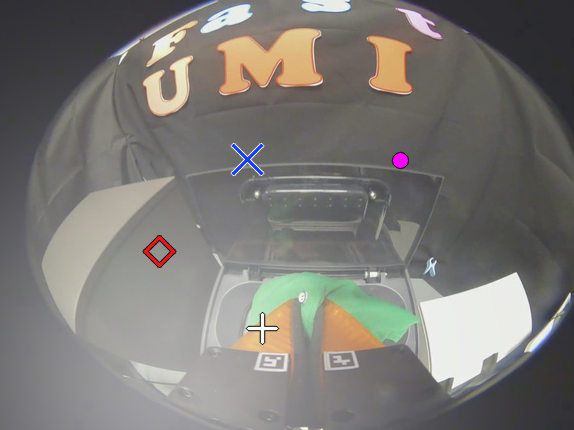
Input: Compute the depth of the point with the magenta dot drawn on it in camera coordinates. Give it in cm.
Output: 65.2 centimeters.
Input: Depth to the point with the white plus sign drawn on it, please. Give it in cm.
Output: 9.4 centimeters.
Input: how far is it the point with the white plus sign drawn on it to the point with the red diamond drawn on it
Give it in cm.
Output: 23.4 centimeters.
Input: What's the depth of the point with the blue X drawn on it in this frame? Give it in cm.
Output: 78.1 centimeters.
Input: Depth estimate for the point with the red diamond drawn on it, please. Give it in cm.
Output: 24.6 centimeters.
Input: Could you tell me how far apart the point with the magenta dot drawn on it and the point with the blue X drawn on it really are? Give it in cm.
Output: 61.6 centimeters.
